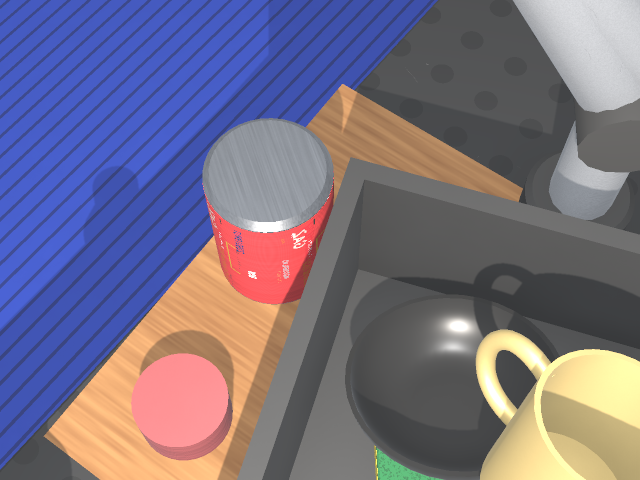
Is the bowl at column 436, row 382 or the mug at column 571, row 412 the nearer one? mug
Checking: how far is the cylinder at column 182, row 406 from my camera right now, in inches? 23
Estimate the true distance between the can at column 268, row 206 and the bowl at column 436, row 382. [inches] 6
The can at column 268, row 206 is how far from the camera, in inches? 21
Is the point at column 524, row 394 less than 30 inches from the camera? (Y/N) Y
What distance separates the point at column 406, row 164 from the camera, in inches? 27
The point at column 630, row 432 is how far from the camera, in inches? 19
